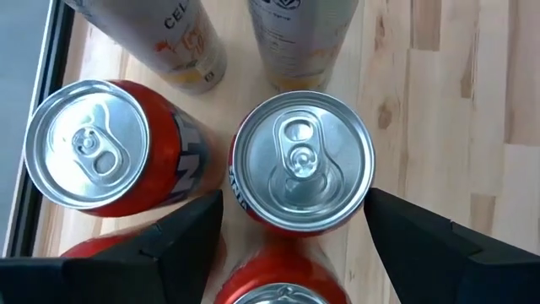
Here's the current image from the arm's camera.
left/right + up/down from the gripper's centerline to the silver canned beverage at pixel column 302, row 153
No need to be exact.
Right: 0 centimeters, then up: 2 centimeters
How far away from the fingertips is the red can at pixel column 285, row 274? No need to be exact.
Roughly 3 centimeters
